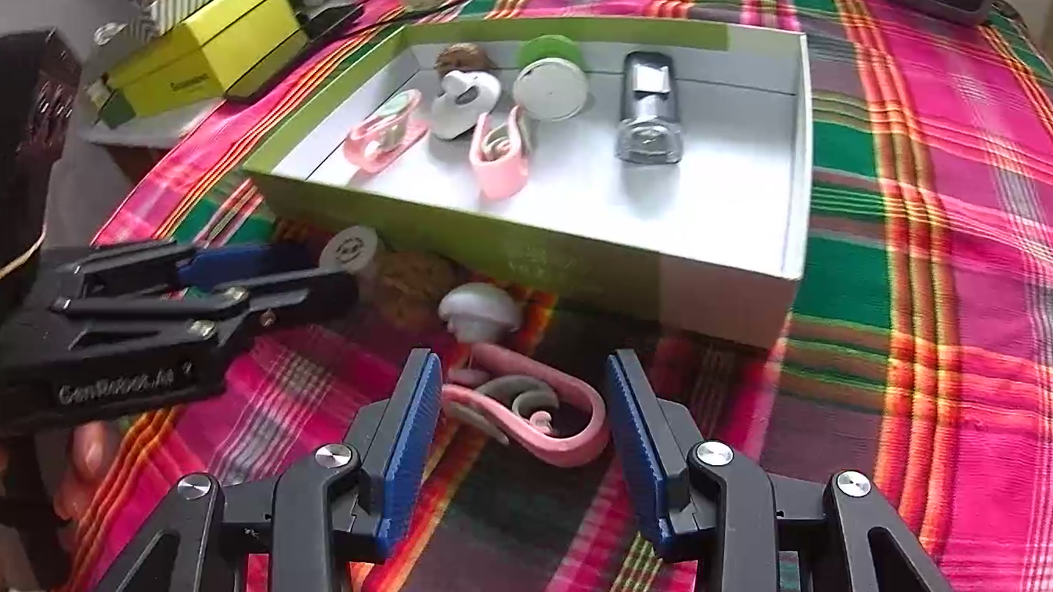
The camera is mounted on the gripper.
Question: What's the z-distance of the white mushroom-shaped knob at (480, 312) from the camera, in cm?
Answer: 14.1cm

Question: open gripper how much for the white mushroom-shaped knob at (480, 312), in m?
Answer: 0.020m

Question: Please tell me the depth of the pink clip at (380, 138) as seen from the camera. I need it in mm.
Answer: 231mm

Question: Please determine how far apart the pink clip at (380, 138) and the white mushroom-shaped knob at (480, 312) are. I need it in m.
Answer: 0.129m

